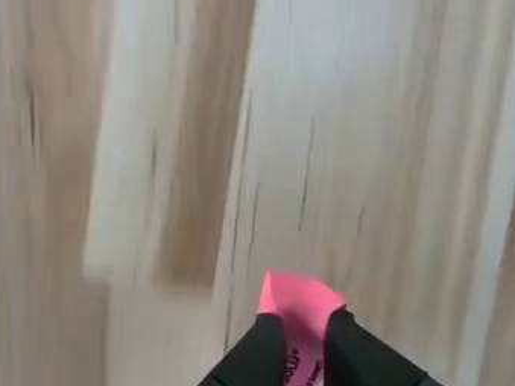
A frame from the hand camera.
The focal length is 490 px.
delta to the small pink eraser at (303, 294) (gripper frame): Left by 0.1 cm / up by 1.0 cm / forward by 0.3 cm
